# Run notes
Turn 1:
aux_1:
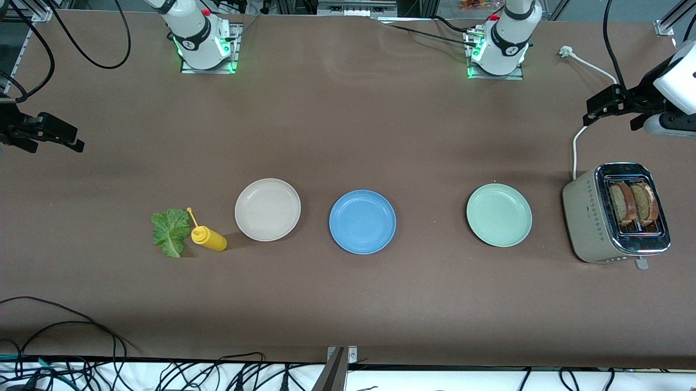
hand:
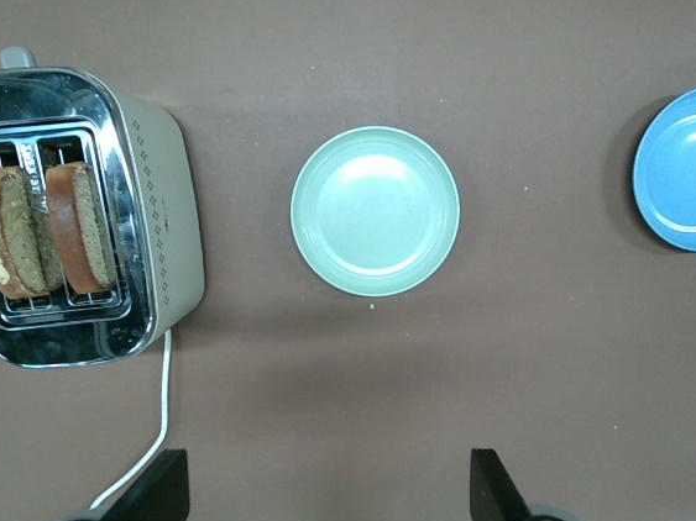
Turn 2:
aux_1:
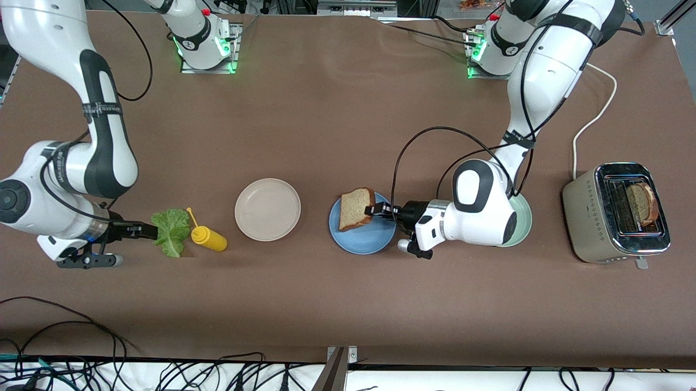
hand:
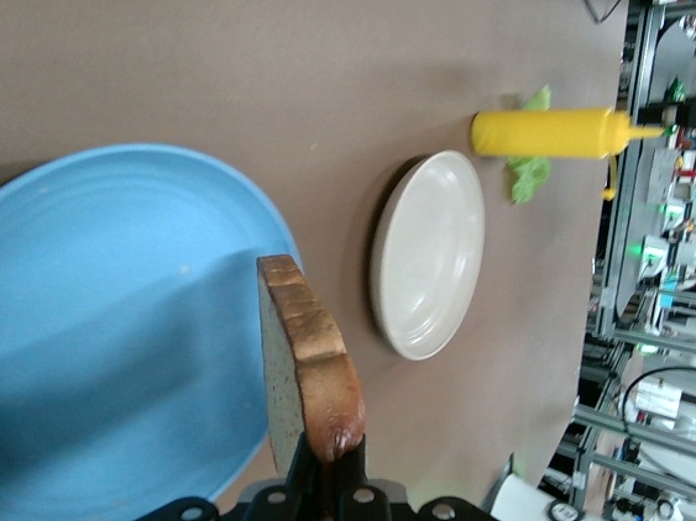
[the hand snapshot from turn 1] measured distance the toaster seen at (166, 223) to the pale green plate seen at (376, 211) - 0.24 m
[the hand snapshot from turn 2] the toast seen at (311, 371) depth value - 0.15 m
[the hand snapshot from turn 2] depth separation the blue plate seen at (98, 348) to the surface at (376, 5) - 0.15 m
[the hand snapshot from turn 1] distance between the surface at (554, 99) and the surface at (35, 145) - 0.54 m
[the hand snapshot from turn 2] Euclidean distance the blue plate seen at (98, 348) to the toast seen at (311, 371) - 0.13 m
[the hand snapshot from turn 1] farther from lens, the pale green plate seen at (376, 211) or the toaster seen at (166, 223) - The pale green plate
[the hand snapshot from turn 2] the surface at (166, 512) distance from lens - 0.11 m
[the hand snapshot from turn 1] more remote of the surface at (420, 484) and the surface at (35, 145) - The surface at (420, 484)
